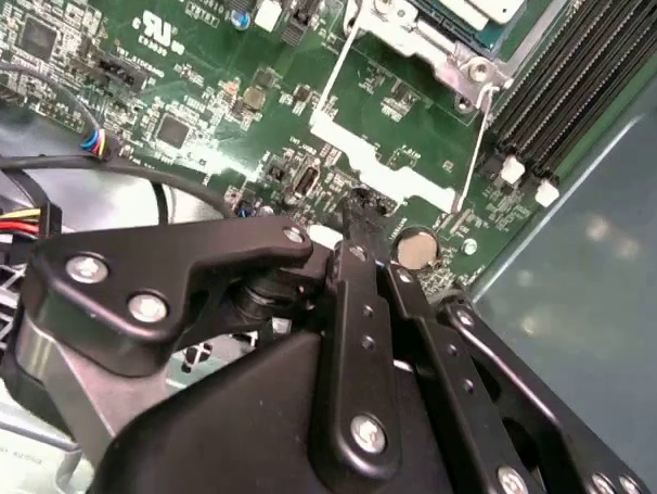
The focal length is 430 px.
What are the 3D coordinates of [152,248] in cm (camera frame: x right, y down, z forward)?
(-3.4, 0.0, 8.2)

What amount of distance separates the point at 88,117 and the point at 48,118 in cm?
3.0

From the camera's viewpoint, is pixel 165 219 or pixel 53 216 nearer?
pixel 53 216

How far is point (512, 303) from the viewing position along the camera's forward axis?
0.196m

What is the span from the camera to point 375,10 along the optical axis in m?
0.158

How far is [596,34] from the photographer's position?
0.170 meters

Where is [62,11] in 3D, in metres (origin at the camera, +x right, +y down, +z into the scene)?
(-0.100, -0.088, 0.158)

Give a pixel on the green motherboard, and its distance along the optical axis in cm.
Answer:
[141, 57], 16.7 cm

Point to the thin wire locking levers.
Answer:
(338, 65)

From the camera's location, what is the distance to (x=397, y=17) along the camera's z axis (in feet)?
0.526

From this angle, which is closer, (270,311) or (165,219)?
(270,311)

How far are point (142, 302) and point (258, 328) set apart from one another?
4.3cm

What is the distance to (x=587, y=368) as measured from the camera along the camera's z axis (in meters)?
0.158

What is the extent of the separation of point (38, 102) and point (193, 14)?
0.243 ft

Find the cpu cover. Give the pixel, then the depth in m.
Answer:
(439,51), 0.163 m

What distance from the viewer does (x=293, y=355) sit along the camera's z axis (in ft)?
0.264

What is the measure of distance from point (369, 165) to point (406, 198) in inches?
0.94

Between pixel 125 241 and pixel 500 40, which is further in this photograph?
pixel 500 40

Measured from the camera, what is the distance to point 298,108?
0.586 ft

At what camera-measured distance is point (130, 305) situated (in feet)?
0.221
